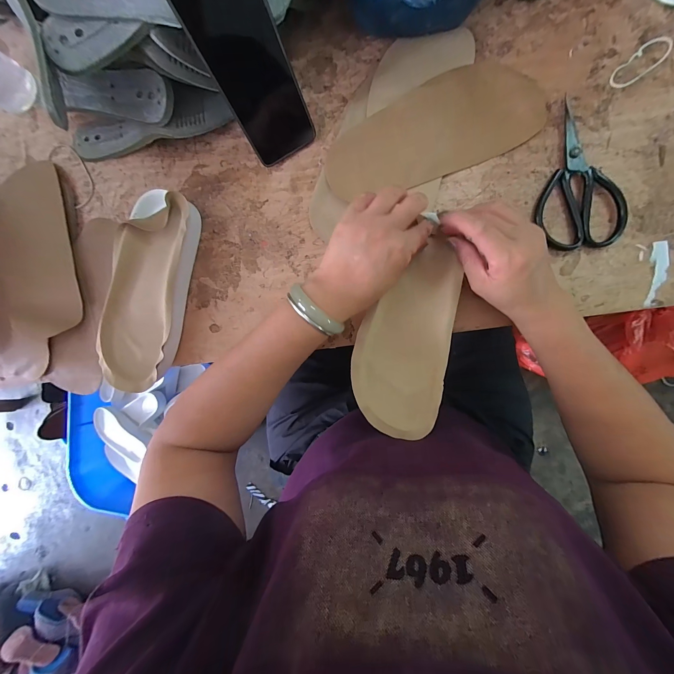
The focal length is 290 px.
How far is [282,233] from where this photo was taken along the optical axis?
1.216 feet

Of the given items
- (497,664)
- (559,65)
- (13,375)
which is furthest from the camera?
(13,375)

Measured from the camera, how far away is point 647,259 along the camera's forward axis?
323mm

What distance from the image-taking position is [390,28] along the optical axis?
0.322 m

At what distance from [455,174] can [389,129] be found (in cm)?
9.6

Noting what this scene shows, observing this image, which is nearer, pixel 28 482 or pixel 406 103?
pixel 406 103

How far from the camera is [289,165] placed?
36.9cm

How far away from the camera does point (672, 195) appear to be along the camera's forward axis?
318 millimetres

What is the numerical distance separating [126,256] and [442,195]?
405 millimetres

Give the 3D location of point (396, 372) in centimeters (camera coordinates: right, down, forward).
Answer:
(6.9, 4.1, 33.0)

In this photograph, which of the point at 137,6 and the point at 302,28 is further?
the point at 302,28

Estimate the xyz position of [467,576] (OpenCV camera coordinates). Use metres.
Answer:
(0.078, 0.143, 0.170)

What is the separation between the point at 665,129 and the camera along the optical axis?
12.58 inches

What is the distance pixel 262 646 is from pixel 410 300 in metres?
0.293

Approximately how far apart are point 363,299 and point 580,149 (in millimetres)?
303

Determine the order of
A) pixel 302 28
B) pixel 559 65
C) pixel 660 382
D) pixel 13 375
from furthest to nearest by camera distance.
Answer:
pixel 660 382 > pixel 13 375 > pixel 302 28 > pixel 559 65

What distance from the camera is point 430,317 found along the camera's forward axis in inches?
12.51

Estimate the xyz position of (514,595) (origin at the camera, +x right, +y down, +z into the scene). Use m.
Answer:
(0.097, 0.142, 0.157)

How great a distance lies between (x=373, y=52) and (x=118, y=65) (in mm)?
305

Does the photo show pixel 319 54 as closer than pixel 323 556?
No

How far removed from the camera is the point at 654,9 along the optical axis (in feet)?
1.043

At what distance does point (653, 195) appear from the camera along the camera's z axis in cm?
32.0

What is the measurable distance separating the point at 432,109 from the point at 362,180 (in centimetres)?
11.5
